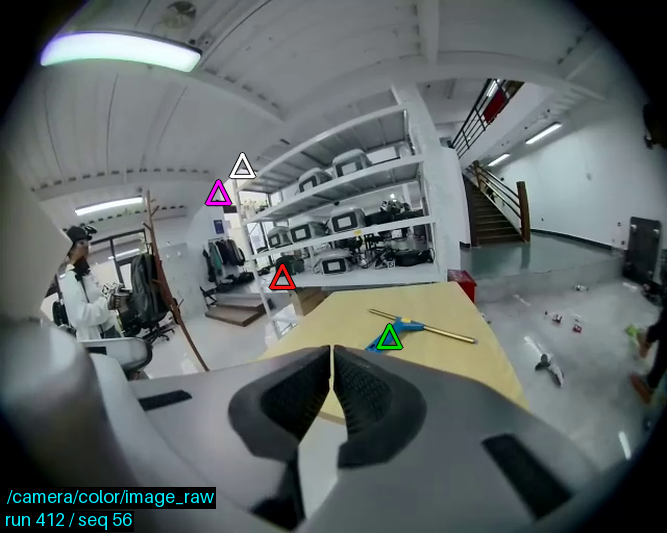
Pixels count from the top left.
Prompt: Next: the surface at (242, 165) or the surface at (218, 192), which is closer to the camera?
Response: The surface at (242, 165)

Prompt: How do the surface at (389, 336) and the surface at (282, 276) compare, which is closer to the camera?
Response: The surface at (389, 336)

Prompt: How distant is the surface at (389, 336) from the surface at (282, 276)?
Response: 188cm

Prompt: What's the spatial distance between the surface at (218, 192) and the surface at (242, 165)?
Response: 293cm

